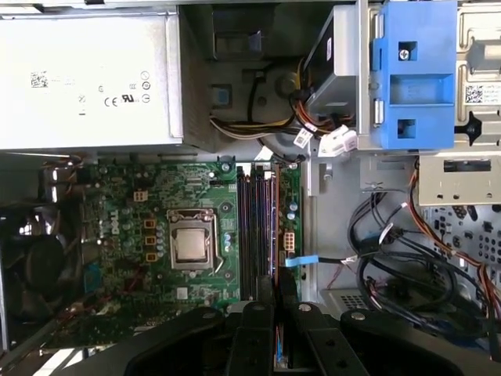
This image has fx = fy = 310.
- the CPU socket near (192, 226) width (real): 5 cm
